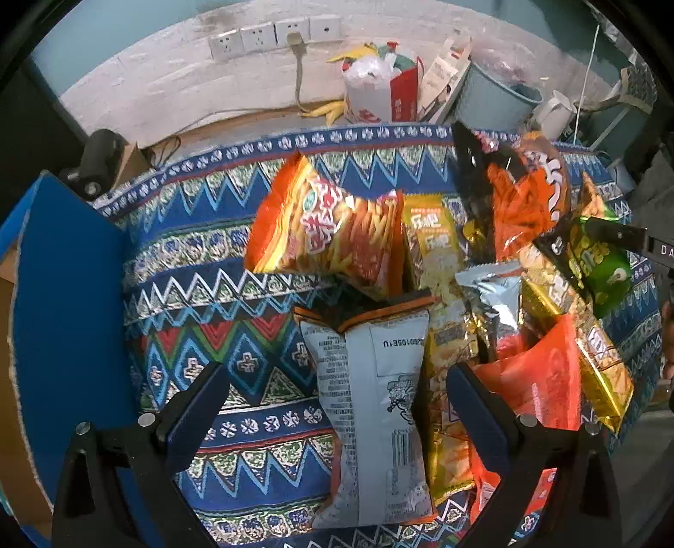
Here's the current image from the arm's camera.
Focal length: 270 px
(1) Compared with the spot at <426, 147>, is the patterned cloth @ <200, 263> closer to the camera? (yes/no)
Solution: yes
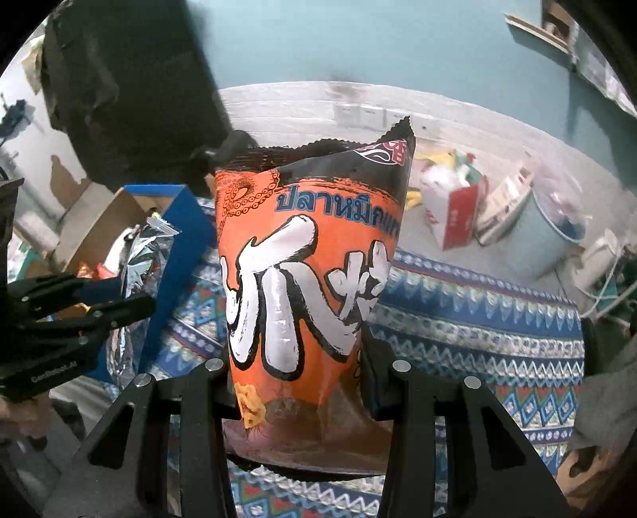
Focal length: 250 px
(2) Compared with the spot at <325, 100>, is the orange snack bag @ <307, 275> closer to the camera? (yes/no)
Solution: yes
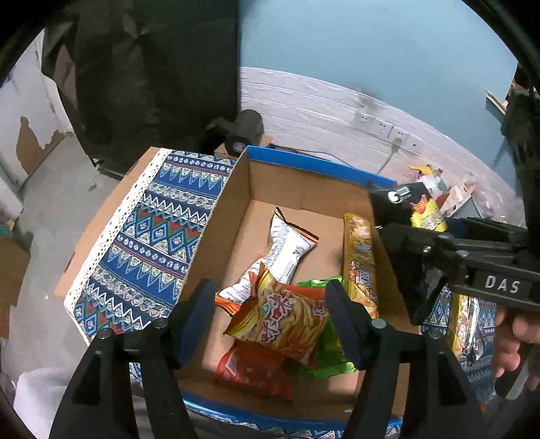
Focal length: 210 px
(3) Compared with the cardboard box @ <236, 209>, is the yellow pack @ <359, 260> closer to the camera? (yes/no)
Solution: yes
